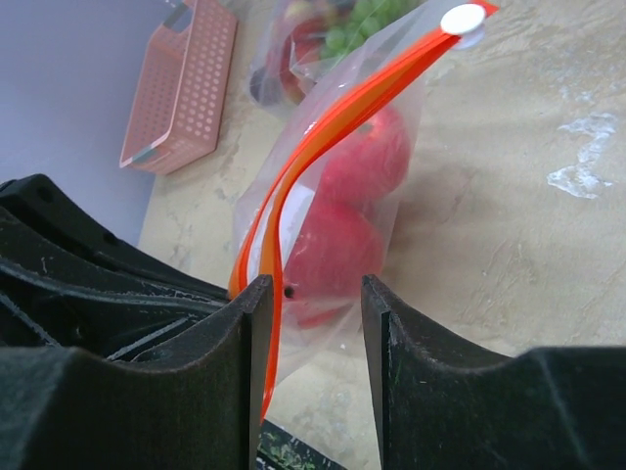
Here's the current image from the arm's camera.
From the viewpoint, the spot at pixel 523,350 is farther than the white slider at pixel 463,20 by approximately 12 cm.
Measured in 3D, the distance from the white slider at pixel 463,20 to the spot at pixel 158,207 is 72 cm.
Comparing how far the spot at pixel 158,207 and the spot at pixel 324,41 are from the camera, the farther is the spot at pixel 158,207.
The depth of the spot at pixel 22,426 is 3 cm.
The depth of the spot at pixel 316,127 is 15 cm.
Of the spot at pixel 512,299 and the spot at pixel 191,314, the lower depth value goes to the spot at pixel 191,314.
